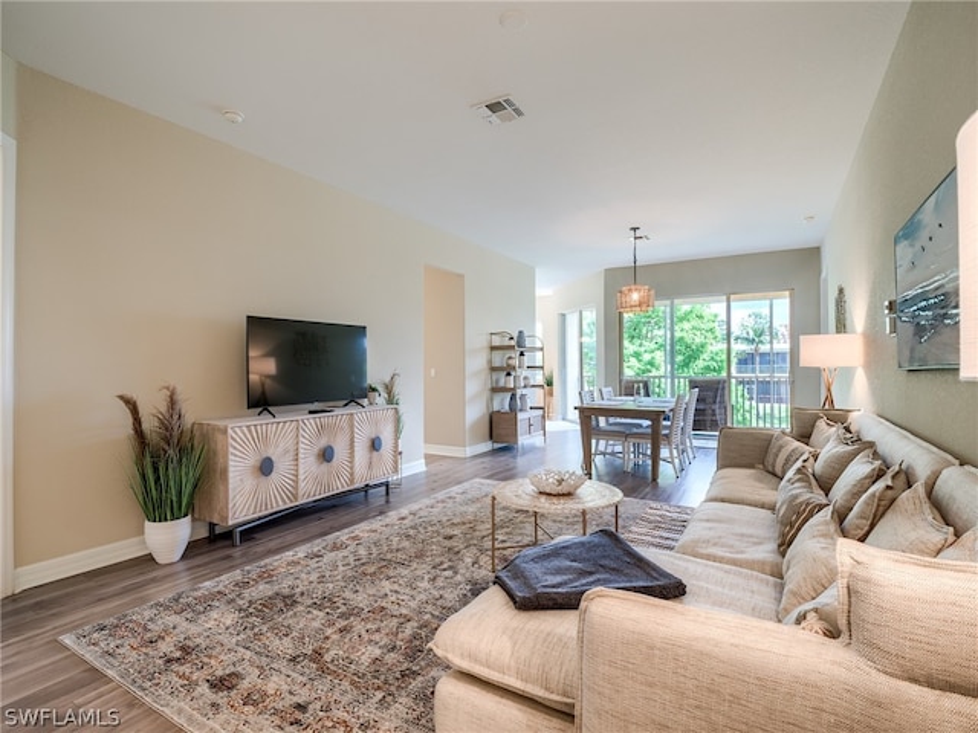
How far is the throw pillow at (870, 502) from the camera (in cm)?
157.5
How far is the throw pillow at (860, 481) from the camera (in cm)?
176.4
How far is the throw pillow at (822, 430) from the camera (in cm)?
315.0
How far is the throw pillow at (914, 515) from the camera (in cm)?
135.4
